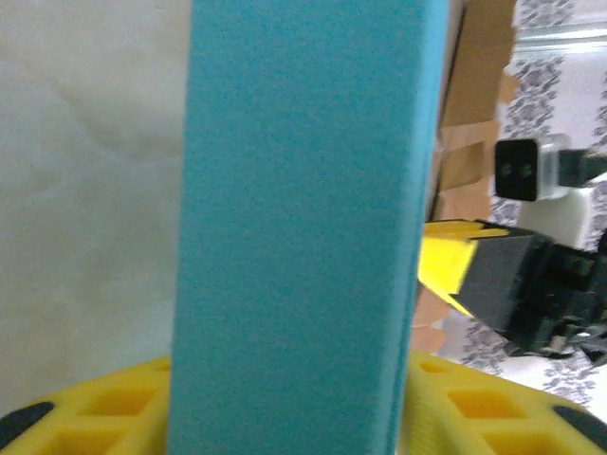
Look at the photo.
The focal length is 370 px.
distance from the box located at [303, 238] to point [517, 195] is roughly 24 centimeters
From where the picture was taken, the box located at [303, 238] is about 5 centimeters away.
Point [152, 104] appears at a camera distance of 10 centimeters.
